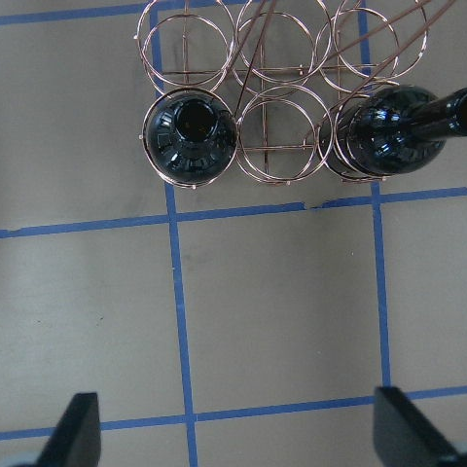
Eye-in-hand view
(1) From the jaws, how far left or right is the wine bottle at pixel (395, 131)? Roughly is fine.
Solution: Right: 14 centimeters.
(2) how far ahead along the gripper direction is the wine bottle at pixel (395, 131)
Roughly is fine.
Solution: 20 centimeters.
(3) Does pointing the jaws straight at the wine bottle at pixel (395, 131) require an upward or a downward shift in the gripper camera image?
Solution: Up.
